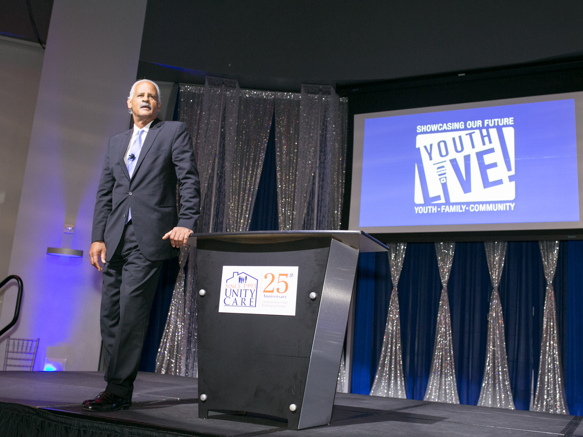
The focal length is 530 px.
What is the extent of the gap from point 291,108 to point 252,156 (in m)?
0.71

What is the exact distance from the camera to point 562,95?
4758mm

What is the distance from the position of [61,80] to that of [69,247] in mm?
1541

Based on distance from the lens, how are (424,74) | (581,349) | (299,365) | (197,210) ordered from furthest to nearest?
(424,74) > (581,349) > (197,210) > (299,365)

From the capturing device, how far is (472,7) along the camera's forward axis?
195 inches

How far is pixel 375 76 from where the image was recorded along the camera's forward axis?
5353 mm

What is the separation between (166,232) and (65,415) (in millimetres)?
746

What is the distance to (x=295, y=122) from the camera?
229 inches

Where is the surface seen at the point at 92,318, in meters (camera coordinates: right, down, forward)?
(-1.76, 0.89, 4.73)

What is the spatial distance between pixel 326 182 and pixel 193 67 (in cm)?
185

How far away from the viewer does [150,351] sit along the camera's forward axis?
5535 mm

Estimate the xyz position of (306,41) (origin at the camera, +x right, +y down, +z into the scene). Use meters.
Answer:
(0.16, -1.85, 5.54)

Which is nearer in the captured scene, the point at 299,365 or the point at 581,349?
the point at 299,365

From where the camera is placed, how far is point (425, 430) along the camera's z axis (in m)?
2.00

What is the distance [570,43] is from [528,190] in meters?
1.33

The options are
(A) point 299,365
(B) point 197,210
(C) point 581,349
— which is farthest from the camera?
(C) point 581,349

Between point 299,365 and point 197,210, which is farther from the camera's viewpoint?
point 197,210

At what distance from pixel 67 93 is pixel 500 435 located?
449cm

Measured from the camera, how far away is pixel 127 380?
2.01 meters

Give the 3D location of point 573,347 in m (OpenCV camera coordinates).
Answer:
(2.34, 1.07, 4.39)

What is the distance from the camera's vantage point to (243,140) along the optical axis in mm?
5856

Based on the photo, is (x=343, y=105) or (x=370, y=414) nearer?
(x=370, y=414)

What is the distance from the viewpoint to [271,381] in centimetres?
181
